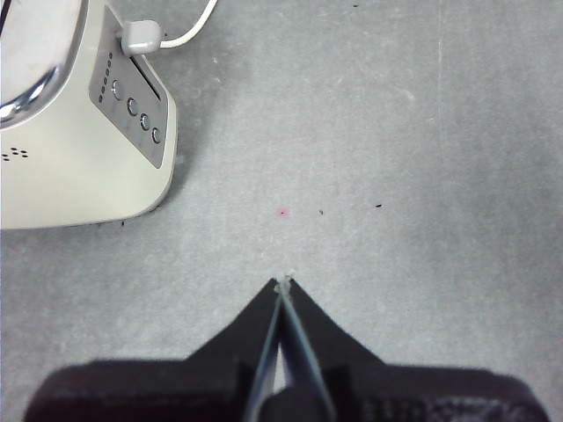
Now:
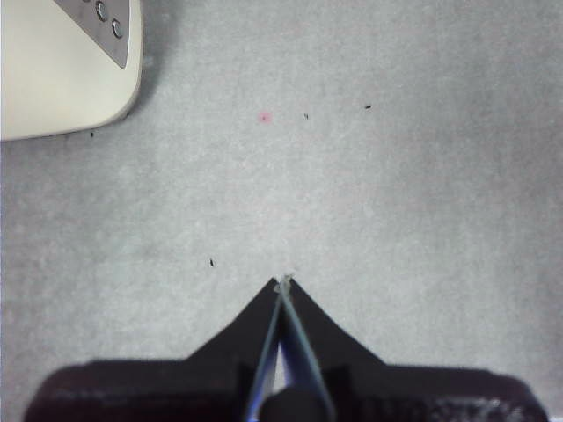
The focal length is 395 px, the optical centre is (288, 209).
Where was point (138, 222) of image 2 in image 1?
[158, 309]
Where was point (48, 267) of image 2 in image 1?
[68, 352]
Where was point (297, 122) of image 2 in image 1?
[313, 218]
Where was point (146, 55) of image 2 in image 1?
[178, 154]
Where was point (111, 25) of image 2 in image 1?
[151, 132]
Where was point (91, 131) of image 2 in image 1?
[122, 221]
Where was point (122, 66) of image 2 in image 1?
[158, 166]
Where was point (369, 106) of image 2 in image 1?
[379, 205]
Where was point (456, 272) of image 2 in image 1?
hidden
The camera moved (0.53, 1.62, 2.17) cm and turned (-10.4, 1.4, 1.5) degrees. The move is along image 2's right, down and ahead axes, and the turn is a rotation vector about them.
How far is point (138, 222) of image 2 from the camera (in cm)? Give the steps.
In image 1: (158, 309)
Lens distortion: small
With the camera's turn undone = (158, 309) rotated by (10.4, -1.4, -1.5) degrees = (153, 239)
Parallax in y = 239 − 222 = 17 px
Pixels from centre = 239 − 209 = 30 px
Depth = (focal length × move down − pixels from centre × move ahead) ÷ parallax = (395 × 1.62 − 30 × 2.17) ÷ 17 = (639.9 − 65.1) ÷ 17 = 574.8 ÷ 17 = 33.8 cm
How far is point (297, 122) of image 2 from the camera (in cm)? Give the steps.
In image 1: (313, 218)
Lens distortion: small
With the camera's turn undone = (313, 218) rotated by (10.4, -1.4, -1.5) degrees = (303, 145)
Parallax in y = 145 − 122 = 23 px
Pixels from centre = 145 − 209 = -64 px
Depth = (focal length × move down − pixels from centre × move ahead) ÷ parallax = (395 × 1.62 − (-64) × 2.17) ÷ 23 = (639.9 − (-138.88)) ÷ 23 = 778.78 ÷ 23 = 33.9 cm
